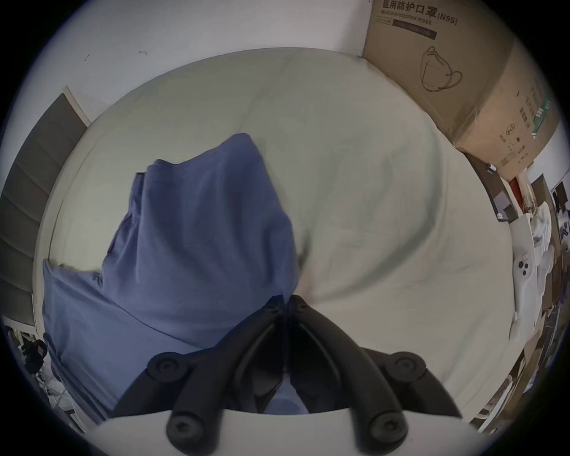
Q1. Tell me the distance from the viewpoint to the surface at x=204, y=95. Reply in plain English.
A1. 0.217 metres, roughly.

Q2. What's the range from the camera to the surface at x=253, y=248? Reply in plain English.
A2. 0.119 metres.

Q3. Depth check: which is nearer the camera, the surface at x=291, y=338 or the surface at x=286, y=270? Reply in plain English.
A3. the surface at x=291, y=338

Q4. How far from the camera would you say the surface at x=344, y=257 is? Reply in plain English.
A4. Its depth is about 0.120 metres.

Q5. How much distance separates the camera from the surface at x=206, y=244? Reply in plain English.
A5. It's roughly 0.119 metres from the lens.

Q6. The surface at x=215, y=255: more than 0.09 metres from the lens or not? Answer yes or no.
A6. Yes

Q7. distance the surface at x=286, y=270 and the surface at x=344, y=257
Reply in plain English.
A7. Roughly 0.045 metres in a straight line.

